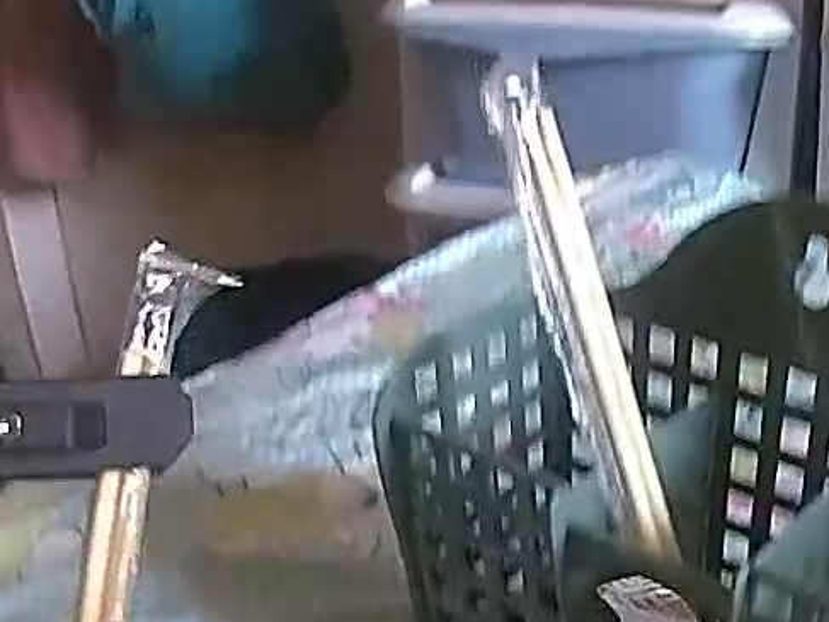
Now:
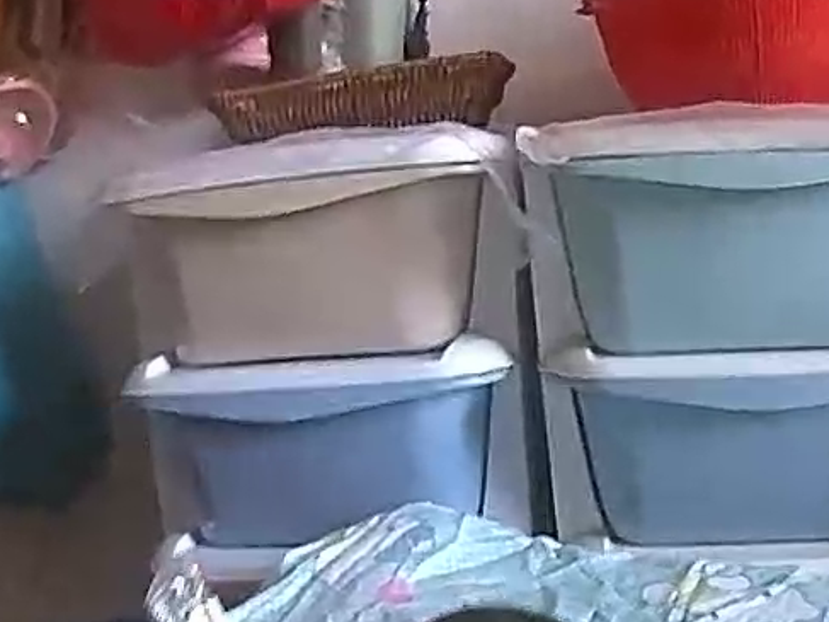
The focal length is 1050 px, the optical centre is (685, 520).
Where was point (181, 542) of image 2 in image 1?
[420, 174]
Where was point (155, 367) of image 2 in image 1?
out of view
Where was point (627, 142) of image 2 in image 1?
out of view
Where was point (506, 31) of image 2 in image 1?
out of view
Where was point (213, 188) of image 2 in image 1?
out of view
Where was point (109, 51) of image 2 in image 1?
out of view
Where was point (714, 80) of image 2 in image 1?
out of view
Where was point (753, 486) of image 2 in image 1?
out of view
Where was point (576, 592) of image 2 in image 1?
out of view
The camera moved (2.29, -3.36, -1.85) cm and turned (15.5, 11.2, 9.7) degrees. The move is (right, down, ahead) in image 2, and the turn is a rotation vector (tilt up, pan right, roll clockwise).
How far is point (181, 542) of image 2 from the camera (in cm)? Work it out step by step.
In image 1: (420, 174)
Lens distortion: too large to triangulate
Depth by eye ≈ 85.1 cm
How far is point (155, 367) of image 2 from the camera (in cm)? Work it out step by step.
In image 1: out of view, so can't triangulate
Depth by eye ≈ 80.1 cm
